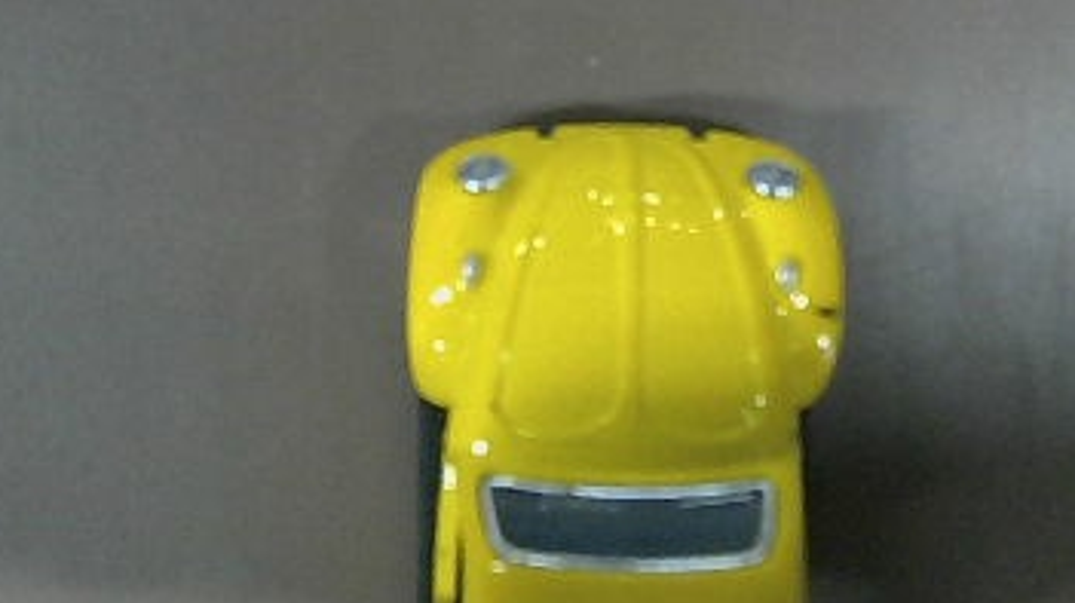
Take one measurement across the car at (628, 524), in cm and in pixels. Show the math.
Real size ≈ 3.9 cm
Opposite edges: (433, 524), (803, 524)
Size in pixels = 803 - 433 = 370 px
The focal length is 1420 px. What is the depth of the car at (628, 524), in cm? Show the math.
Depth = focal length × real size / size in pixels = 1420 × 3.9 / 370 = 15.0 cm
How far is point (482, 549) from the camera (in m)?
0.143
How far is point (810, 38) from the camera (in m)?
0.171
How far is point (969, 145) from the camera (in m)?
0.173
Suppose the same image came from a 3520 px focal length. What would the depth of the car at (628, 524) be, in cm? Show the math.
Depth = focal length × real size / size in pixels = 3520 × 3.9 / 370 = 37.1 cm
